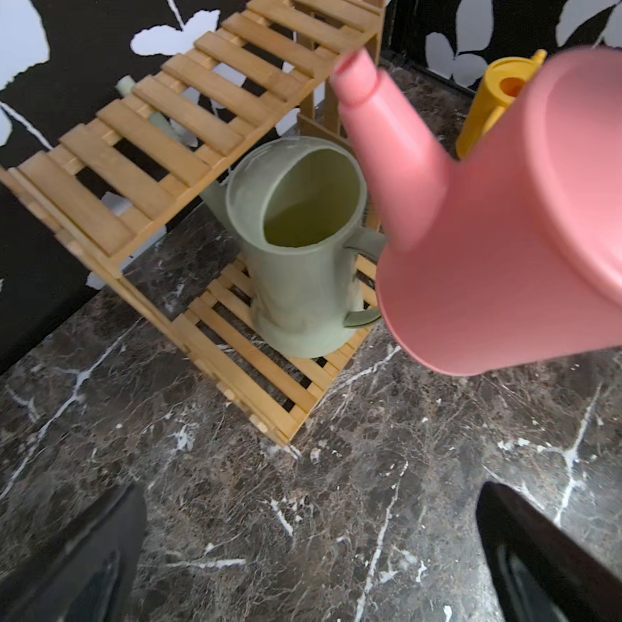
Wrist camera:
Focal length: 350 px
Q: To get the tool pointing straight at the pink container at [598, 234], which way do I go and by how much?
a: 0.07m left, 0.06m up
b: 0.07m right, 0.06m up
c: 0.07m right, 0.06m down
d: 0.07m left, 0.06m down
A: b: 0.07m right, 0.06m up
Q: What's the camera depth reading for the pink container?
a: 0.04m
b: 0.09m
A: b: 0.09m
